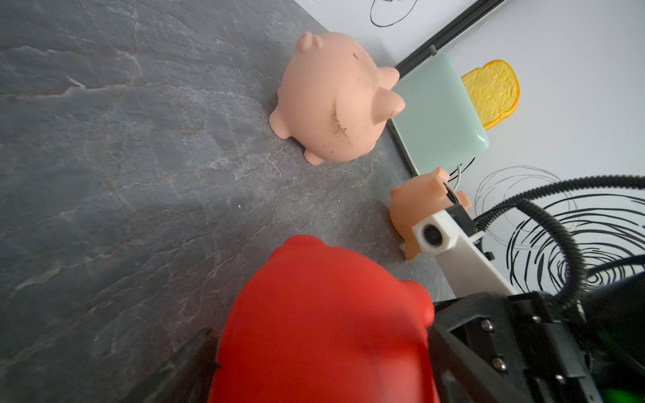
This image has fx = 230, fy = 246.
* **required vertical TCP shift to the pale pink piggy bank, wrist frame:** 8 centimeters up
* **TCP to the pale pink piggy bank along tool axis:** 15 centimeters
